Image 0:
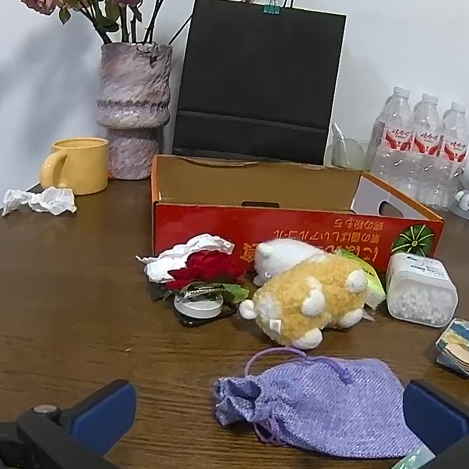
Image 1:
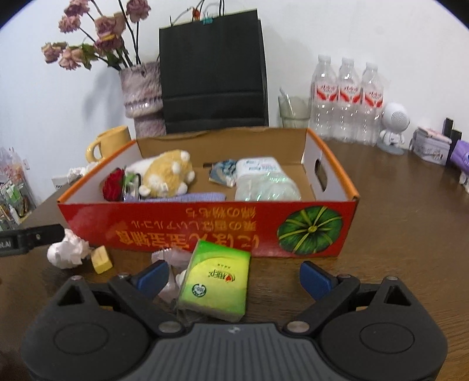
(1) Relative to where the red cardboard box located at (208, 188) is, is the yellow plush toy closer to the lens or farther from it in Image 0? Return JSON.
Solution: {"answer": "closer"}
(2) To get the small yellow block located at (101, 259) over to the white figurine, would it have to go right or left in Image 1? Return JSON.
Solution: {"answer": "right"}
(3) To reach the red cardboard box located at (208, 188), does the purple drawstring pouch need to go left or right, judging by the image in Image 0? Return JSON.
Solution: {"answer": "left"}
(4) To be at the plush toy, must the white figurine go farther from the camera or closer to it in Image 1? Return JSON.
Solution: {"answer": "closer"}
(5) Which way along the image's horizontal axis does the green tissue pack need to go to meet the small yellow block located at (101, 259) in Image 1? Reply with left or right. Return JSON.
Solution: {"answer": "left"}
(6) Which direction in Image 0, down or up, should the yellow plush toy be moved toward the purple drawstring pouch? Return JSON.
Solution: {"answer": "down"}
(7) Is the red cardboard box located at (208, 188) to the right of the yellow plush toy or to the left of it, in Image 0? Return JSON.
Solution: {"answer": "left"}
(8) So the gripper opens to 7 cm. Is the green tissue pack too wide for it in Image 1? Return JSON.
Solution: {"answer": false}
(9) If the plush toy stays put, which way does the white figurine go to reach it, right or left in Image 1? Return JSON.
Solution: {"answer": "left"}
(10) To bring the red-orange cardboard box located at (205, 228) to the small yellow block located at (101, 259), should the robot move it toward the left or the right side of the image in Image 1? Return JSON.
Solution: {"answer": "left"}
